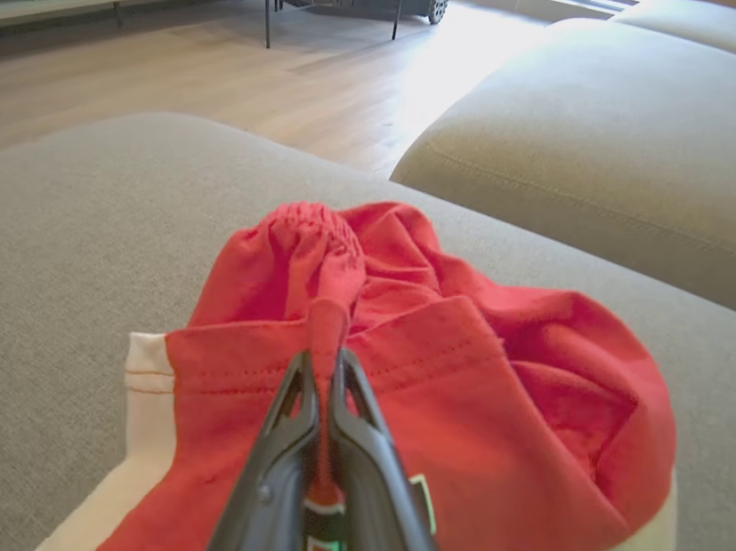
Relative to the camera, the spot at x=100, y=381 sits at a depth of 0.19m.
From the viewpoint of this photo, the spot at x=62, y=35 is 1.89m away.
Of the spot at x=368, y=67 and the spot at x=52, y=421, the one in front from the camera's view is the spot at x=52, y=421.
